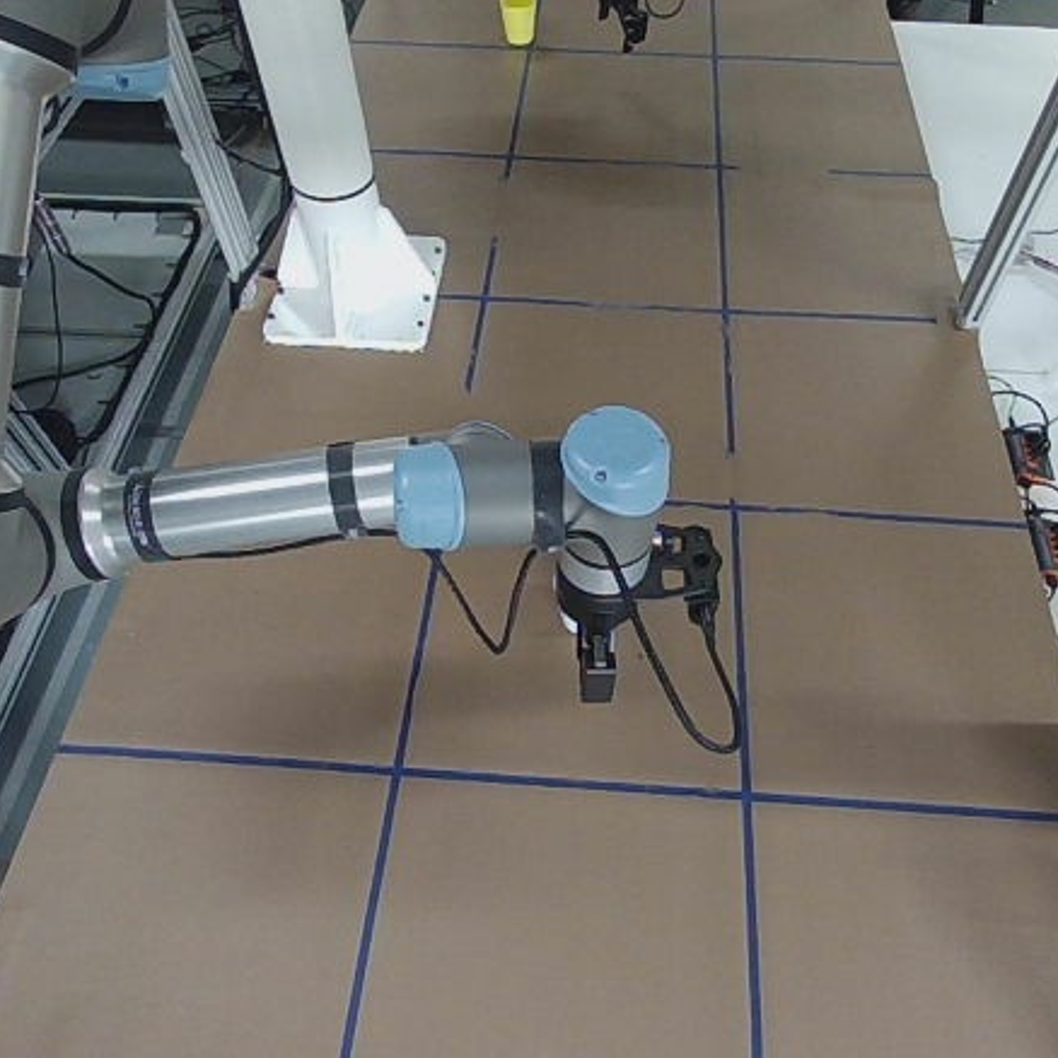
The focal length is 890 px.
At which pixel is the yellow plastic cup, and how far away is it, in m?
(518, 8), 1.914 m
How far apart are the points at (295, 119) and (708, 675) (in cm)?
89.4
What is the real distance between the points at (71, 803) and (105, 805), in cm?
3.8
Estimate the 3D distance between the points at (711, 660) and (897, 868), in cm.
30.5
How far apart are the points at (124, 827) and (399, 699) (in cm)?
32.6
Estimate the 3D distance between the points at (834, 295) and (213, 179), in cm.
99.0
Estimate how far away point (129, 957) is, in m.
0.913
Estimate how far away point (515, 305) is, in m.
1.470
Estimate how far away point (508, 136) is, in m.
1.766
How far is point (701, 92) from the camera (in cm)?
185.9
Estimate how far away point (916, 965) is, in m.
0.909
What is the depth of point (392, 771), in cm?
102.5
